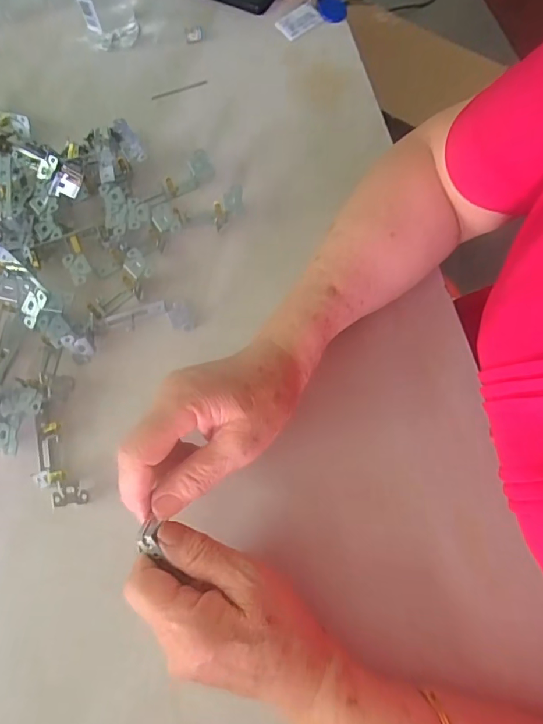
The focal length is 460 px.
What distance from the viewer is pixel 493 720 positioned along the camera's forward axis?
0.282m

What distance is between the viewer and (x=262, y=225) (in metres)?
0.440

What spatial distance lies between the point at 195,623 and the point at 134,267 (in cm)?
27.6

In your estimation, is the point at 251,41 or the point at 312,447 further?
the point at 251,41

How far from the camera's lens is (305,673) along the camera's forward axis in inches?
10.30

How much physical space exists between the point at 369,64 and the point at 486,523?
1.026 m

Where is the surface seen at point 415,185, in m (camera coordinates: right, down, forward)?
(0.111, -0.137, 0.354)

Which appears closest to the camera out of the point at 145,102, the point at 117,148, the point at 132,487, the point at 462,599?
the point at 132,487

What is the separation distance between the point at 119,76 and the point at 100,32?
60 mm

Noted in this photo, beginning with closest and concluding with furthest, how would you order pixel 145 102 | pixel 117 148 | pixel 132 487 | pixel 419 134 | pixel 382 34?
pixel 132 487, pixel 419 134, pixel 117 148, pixel 145 102, pixel 382 34

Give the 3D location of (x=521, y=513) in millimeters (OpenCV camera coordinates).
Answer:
(137, 83, 257)

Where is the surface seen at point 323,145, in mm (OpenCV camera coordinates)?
(53, -221, 467)

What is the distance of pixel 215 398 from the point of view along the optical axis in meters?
0.280

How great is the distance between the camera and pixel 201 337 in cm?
40.3

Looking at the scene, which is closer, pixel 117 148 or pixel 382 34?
pixel 117 148

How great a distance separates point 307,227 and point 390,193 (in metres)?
0.104

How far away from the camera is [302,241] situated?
438mm

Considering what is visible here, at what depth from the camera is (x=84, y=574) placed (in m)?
0.345

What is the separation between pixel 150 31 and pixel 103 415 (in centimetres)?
45.6

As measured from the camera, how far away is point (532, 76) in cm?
26.7

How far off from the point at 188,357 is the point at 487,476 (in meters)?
0.259

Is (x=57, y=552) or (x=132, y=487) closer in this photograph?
(x=132, y=487)

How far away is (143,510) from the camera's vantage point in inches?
10.81
